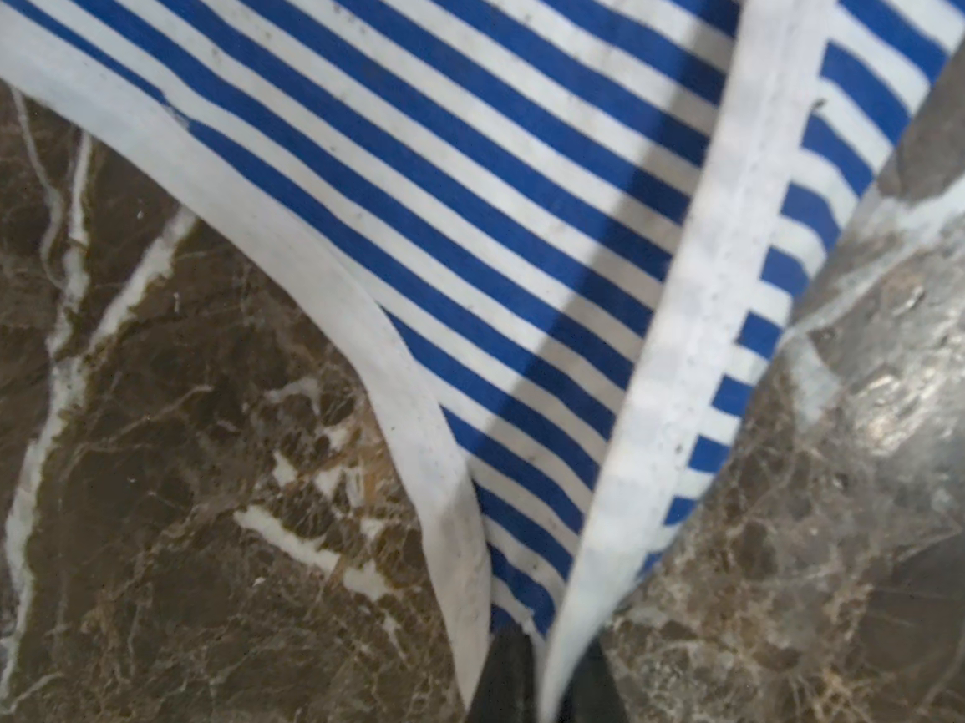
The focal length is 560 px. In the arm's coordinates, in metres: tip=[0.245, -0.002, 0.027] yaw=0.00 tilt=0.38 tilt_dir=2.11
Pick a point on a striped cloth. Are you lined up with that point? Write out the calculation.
Striped cloth: pixel (459, 60)
Where the gripper would land: (545, 650)
Gap right in the image ≈ -0.019 m
Gap up in the image ≈ 0.094 m
Image right, in the arm's axes = (cos(yaw), sin(yaw)) = (cos(0.00), sin(0.00)) = (1.000, 0.000)
Image up, in the arm's axes = (-sin(yaw), cos(yaw)) = (0.000, 1.000)
Move = gap right * image right + gap up * image up = -0.019 * (1.000, 0.000) + 0.094 * (0.000, 1.000) = (-0.019, 0.094) m
Target = tip + move = (0.245, -0.002) + (-0.019, 0.094) = (0.226, 0.092) m
Length of the move = sqrt((-0.019)^2 + 0.094^2) = 0.096 m
Lined up (within 0.02 m)? 0.096 >= 0.02, so no
